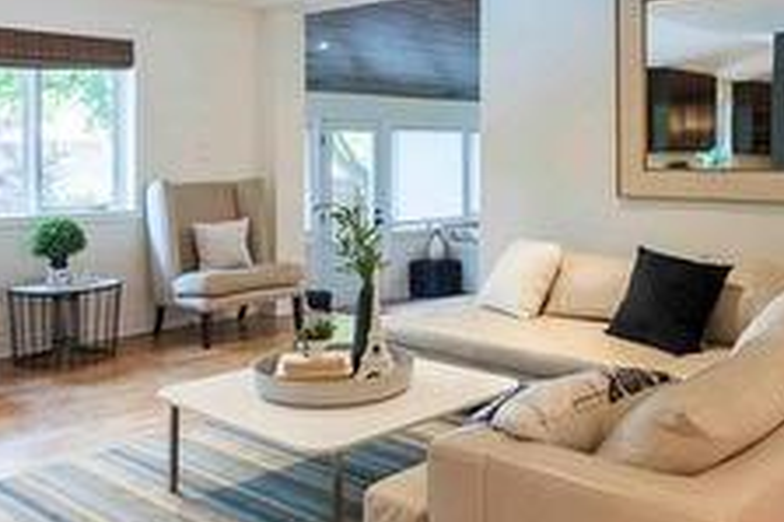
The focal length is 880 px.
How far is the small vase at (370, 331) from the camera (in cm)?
314.8
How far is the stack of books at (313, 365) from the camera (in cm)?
305.3
